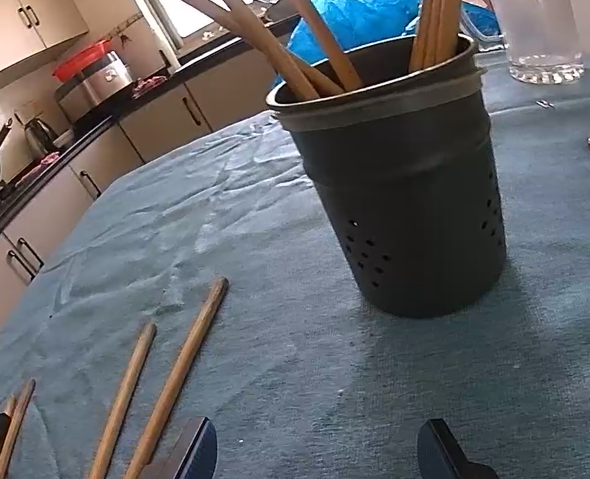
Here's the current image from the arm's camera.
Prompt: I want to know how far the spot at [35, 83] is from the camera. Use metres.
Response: 1.778 m

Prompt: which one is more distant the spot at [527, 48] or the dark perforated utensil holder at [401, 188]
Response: the spot at [527, 48]

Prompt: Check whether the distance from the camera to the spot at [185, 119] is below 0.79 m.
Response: no

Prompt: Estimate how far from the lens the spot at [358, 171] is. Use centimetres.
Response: 13.4 cm

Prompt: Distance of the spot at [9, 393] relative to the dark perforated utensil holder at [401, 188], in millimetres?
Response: 345 mm

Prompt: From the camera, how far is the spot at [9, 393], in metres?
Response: 0.275 m

